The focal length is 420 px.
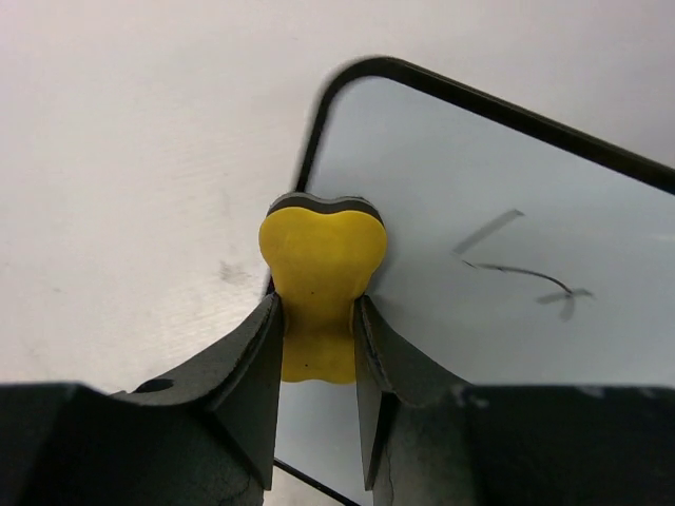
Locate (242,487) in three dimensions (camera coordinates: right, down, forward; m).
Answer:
(-0.018, 0.044, 0.079)

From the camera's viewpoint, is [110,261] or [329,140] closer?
[329,140]

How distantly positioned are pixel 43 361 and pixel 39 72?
19.7 centimetres

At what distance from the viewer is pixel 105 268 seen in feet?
0.87

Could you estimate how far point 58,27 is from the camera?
289 millimetres

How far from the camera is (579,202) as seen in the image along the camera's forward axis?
123mm

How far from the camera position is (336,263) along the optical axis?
136 millimetres

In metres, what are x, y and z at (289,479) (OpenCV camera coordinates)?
(-0.025, 0.120, 0.223)

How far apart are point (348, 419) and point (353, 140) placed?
12.3cm

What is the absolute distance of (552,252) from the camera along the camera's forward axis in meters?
0.13

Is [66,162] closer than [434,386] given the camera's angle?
No

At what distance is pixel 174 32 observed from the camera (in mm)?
288

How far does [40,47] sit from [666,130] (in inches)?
16.94

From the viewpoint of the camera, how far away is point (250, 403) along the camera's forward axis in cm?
8.3

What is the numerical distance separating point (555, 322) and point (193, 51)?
0.28m

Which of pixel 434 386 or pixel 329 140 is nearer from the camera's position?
pixel 434 386

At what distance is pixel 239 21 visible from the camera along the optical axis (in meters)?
0.29

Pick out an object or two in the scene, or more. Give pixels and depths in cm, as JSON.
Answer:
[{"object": "yellow eraser block", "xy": [320, 264], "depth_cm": 13.6}, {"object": "faint dark scribble", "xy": [543, 276], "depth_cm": 13.6}]
